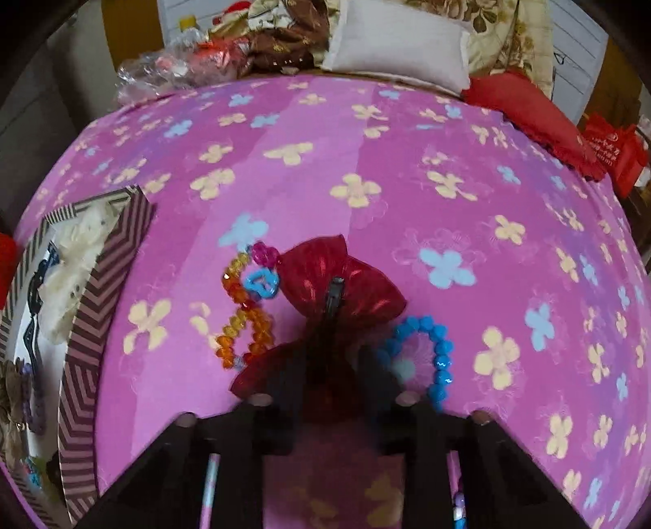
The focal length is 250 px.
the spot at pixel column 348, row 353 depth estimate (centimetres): 13.4
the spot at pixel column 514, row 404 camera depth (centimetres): 11.8
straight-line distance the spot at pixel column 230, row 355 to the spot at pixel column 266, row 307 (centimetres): 3.6
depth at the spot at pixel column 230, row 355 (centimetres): 13.0
